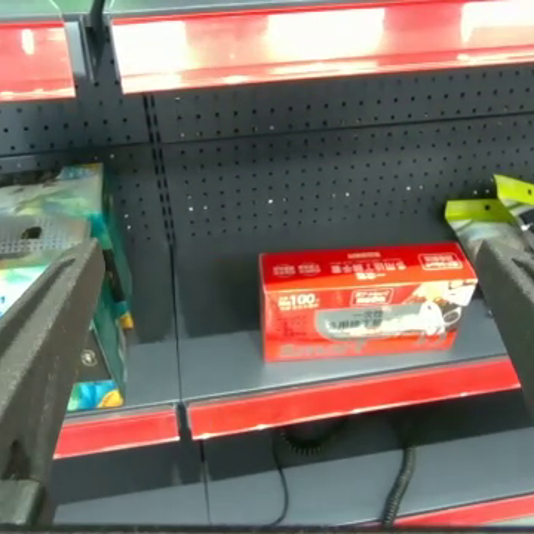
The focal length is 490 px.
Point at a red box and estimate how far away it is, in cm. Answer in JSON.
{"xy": [356, 301], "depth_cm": 54.0}
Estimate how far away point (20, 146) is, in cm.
63.0
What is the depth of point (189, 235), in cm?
77.3
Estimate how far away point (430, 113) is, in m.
0.677
